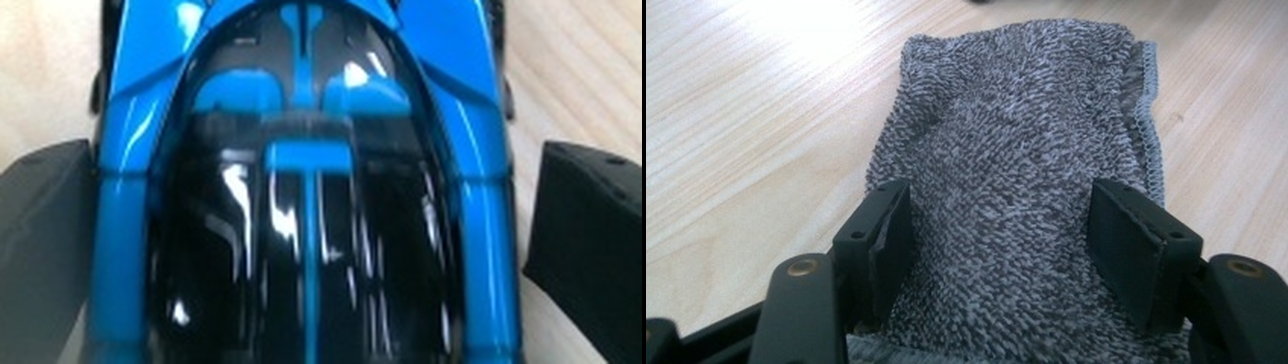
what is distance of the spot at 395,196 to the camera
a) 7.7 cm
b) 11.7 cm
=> a
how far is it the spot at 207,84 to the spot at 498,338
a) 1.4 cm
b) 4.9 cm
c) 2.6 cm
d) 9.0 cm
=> b
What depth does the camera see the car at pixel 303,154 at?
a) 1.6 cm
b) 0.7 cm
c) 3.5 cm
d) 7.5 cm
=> d
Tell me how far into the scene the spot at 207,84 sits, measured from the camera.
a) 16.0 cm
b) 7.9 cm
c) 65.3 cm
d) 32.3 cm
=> b
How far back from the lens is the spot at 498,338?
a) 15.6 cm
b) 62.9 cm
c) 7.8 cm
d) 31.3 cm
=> c
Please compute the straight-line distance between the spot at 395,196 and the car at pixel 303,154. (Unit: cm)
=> 1.3 cm
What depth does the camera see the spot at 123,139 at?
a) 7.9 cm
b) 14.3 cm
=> a
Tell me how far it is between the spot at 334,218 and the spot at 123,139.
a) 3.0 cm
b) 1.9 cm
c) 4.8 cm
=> a
